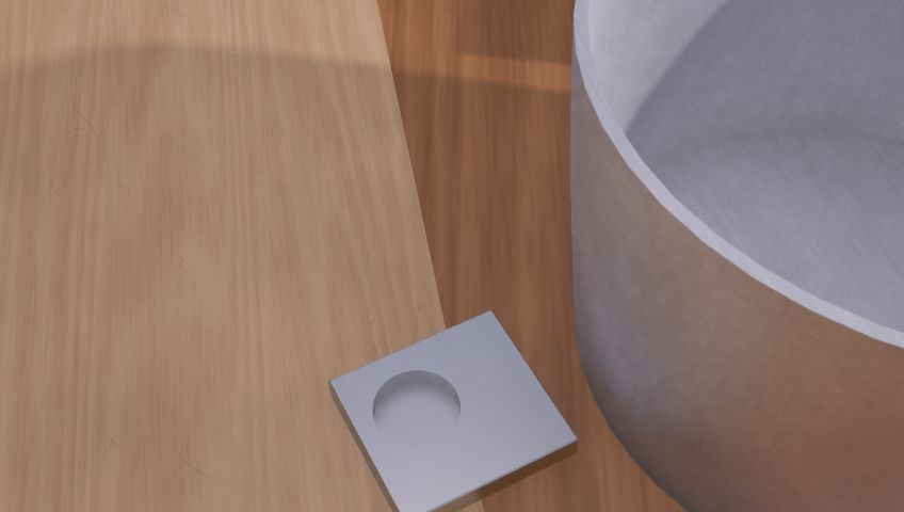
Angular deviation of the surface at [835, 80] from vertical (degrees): 5
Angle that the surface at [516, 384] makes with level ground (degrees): 0
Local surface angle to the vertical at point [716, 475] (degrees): 5
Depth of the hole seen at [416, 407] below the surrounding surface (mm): 7
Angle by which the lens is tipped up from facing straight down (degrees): 38
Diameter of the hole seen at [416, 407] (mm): 28
